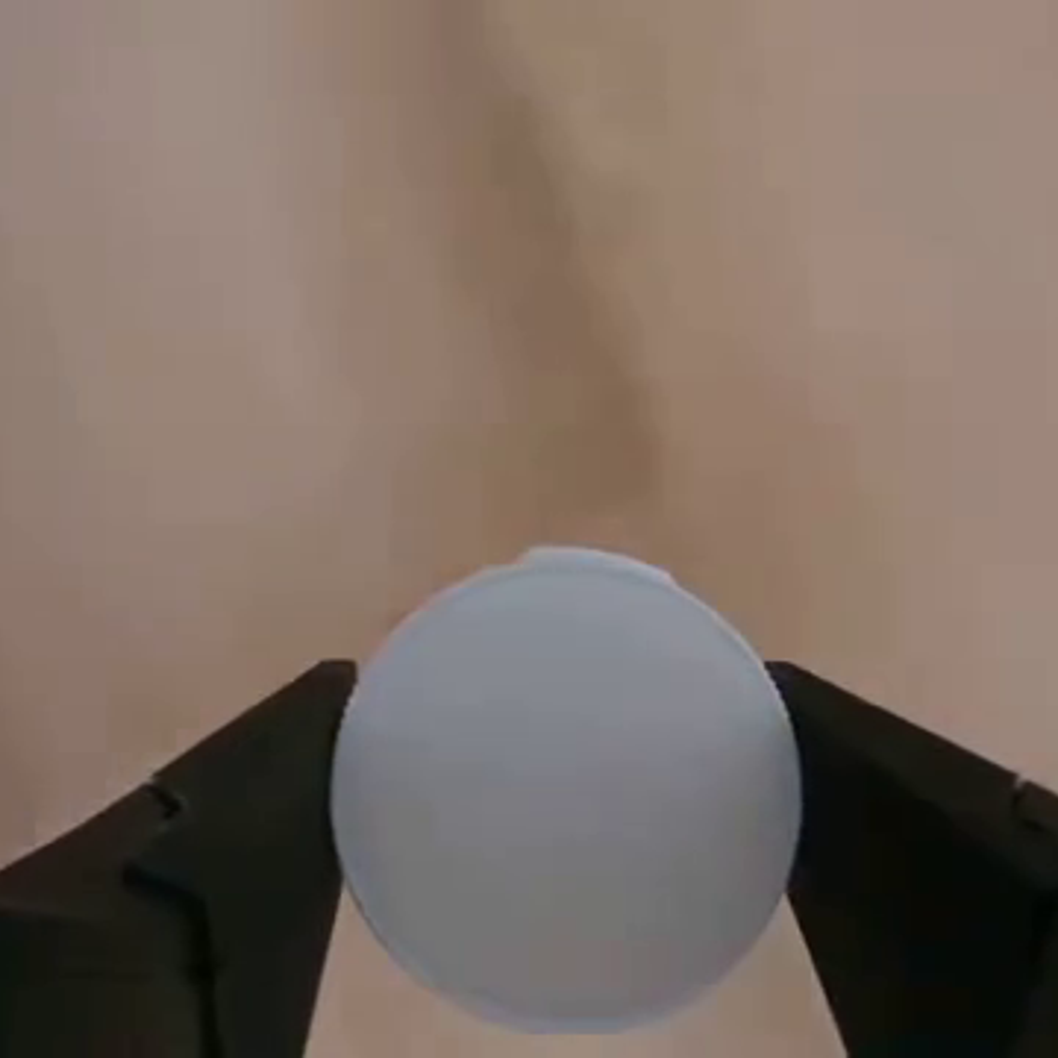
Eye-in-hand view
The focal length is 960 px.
Input: How wide do my fingers need to spread to hold the white cap seen at [571, 768] in cm? Just the number.
Output: 4.5
